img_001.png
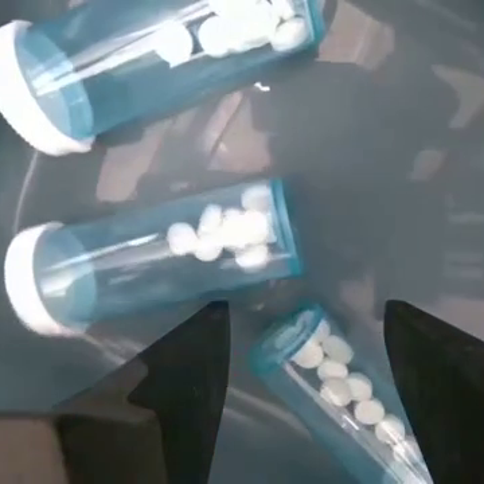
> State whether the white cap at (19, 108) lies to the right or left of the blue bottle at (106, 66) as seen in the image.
Left.
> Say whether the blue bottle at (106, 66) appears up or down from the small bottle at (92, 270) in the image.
Up.
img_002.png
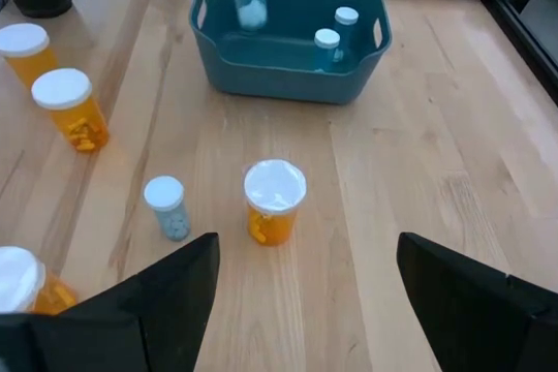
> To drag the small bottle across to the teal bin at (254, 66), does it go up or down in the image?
Up.
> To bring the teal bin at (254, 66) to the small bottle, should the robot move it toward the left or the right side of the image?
Left.
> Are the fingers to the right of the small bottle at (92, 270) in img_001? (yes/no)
Yes.
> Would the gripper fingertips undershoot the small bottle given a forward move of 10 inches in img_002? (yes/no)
No.
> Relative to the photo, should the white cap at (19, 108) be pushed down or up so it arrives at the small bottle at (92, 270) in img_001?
Down.
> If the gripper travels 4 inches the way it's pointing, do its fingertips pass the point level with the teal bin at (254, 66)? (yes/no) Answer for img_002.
No.
